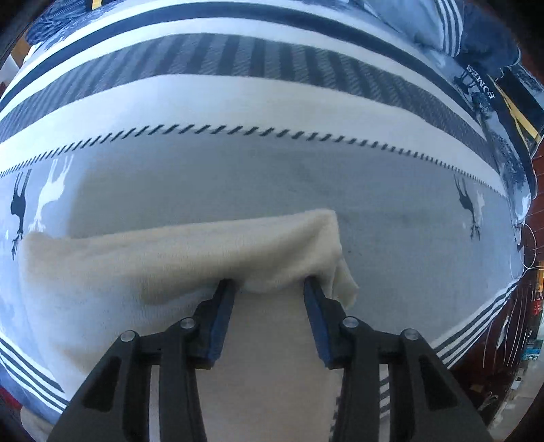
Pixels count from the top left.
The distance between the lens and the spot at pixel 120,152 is 13 cm.
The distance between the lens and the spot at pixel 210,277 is 11 cm.
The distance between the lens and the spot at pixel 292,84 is 18 cm.
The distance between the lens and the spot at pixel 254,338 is 13 cm.
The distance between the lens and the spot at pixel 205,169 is 15 cm.
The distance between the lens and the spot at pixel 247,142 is 16 cm.
